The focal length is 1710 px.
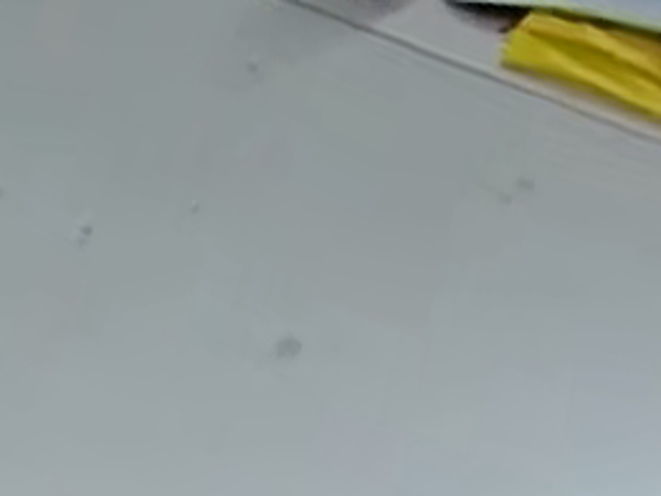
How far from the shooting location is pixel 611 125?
1134 mm

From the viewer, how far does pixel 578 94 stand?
117.0cm

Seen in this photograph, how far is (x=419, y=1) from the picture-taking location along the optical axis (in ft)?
4.235

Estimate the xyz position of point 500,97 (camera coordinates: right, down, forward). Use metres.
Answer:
(0.116, -0.103, 1.161)

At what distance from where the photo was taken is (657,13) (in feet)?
4.409

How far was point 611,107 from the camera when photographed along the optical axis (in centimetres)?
115.4

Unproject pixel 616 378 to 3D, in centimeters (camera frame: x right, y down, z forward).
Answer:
(16.6, 7.6, 99.5)

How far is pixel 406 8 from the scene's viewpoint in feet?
4.202

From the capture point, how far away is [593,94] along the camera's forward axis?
3.827ft

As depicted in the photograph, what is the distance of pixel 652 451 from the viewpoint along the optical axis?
1.014 meters
